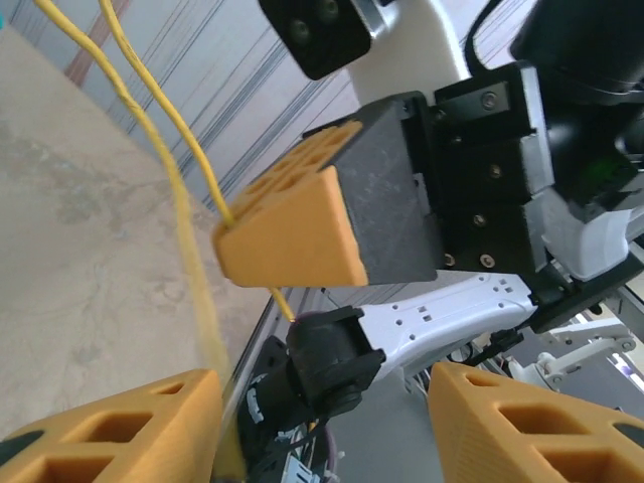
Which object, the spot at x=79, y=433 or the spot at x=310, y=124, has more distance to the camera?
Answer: The spot at x=310, y=124.
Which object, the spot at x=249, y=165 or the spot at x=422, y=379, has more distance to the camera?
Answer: The spot at x=422, y=379.
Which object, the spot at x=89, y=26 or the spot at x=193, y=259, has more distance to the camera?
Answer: The spot at x=89, y=26.
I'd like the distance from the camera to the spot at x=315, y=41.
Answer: Approximately 0.153 meters.
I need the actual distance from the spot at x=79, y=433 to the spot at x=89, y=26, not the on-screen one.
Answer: Approximately 0.724 meters.
